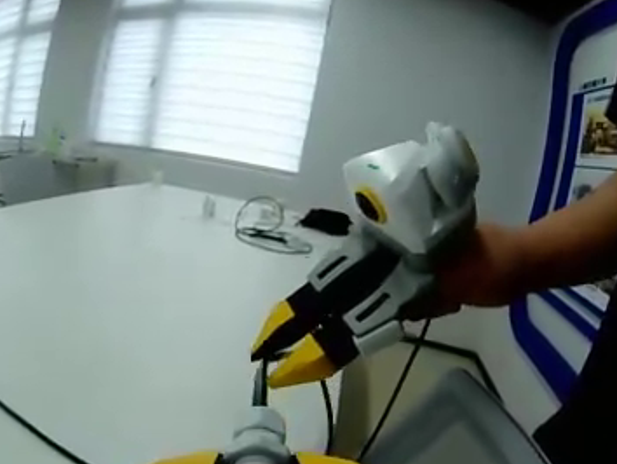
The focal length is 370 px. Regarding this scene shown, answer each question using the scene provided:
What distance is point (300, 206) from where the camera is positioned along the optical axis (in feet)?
8.38

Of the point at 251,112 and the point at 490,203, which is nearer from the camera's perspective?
the point at 490,203

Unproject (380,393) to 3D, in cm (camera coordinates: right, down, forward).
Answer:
(42.8, 88.1, 189.6)

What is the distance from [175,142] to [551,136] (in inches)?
106.42

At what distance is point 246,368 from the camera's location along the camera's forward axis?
0.49 meters

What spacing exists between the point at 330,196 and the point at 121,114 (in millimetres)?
1871

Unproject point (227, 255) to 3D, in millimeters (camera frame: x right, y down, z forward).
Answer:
(-224, 64, 1002)

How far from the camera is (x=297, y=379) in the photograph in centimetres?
23.9

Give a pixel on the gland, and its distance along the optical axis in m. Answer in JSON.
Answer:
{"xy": [253, 438], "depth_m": 0.103}

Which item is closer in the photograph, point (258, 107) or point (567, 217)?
point (567, 217)

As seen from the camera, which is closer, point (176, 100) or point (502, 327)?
point (502, 327)

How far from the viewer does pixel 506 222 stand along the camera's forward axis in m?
2.31

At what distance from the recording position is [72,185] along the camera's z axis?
2347 millimetres

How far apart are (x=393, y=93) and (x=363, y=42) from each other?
41.4 cm

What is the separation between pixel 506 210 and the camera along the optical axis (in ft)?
7.54

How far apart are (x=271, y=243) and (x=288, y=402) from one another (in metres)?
0.82

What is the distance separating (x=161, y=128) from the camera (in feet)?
8.82

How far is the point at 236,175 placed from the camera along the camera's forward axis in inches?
102.39
